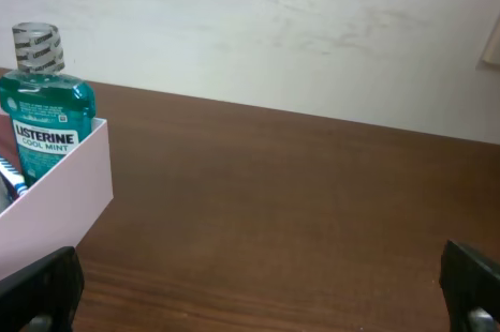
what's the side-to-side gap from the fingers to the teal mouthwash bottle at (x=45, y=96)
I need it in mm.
Approximately 164 mm left.

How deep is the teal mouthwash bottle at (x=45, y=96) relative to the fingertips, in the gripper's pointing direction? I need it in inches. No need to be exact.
8 in ahead.

